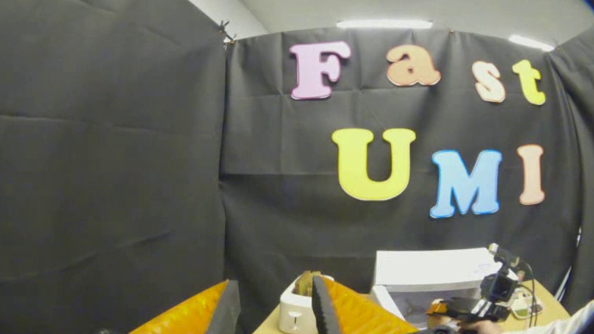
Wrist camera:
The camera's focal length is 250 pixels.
1. What distance is pixel [160, 307] from the camera at, in cm?
65.5 centimetres.
2. How far away from the viewer does pixel [266, 197] sit, in cm?
107.6 centimetres.
3. Tell me how far it is between pixel [158, 99] and pixel [266, 197]. I need it in cm.
64.3 centimetres.
4. Is pixel [286, 126] less than 200 centimetres away from where the picture was taken?
Yes.
5. Is pixel [161, 137] at less than 100 centimetres from the camera?
Yes.
6. Can you see whether pixel [300, 270] or pixel [158, 99] is farther from the camera?
Pixel [300, 270].
7. depth of pixel [279, 144]
I need it in cm.
110.3 centimetres.
